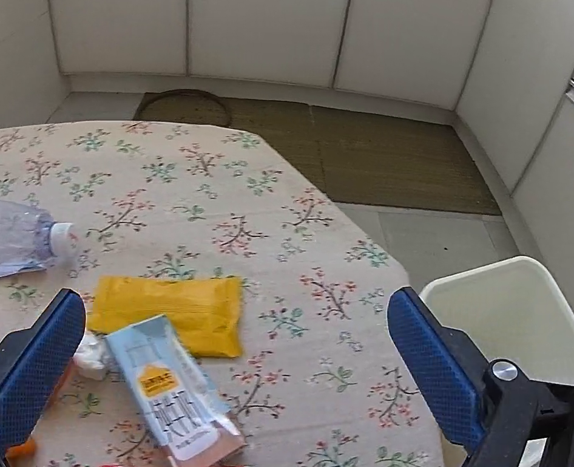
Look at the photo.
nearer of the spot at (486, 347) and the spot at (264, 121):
spot at (486, 347)
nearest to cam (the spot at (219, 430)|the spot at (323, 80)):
spot at (219, 430)
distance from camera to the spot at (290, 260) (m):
0.369
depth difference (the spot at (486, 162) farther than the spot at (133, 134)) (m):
0.507
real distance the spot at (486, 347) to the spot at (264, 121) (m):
0.782
